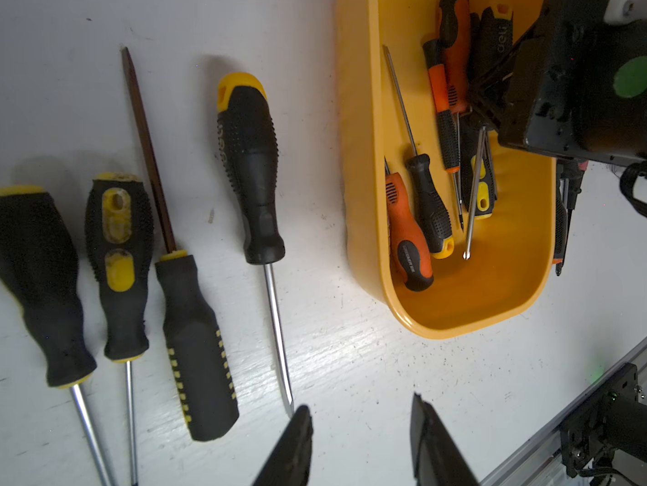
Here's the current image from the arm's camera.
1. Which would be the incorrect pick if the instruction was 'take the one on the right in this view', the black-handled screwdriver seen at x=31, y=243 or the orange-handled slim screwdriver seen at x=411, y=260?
the black-handled screwdriver
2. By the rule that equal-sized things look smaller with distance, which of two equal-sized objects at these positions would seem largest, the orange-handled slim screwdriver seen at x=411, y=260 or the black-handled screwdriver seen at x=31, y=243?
the black-handled screwdriver
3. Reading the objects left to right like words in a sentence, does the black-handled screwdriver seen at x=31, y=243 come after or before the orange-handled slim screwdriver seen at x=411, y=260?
before
